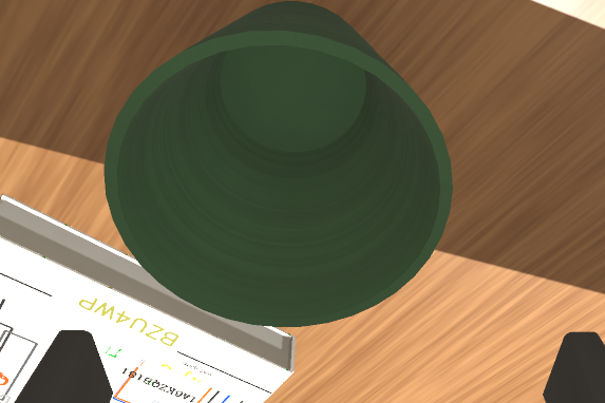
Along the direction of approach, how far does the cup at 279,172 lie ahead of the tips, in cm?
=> 9.8 centimetres
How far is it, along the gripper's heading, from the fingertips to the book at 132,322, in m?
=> 0.088 metres
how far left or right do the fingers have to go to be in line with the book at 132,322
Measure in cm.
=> 8.5 centimetres to the left
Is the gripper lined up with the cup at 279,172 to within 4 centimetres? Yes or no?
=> yes
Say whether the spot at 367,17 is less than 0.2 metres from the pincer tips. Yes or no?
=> yes
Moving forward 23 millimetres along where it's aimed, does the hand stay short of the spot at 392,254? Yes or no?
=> yes
